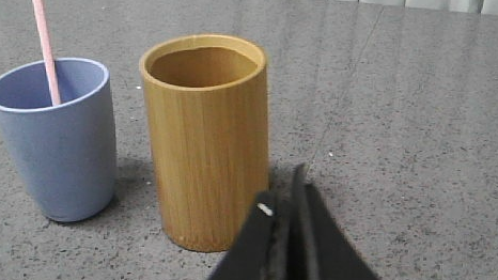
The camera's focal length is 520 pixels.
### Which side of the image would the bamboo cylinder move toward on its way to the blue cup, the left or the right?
Left

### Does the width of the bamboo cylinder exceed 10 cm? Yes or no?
No

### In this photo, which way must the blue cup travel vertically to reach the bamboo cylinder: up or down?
Up

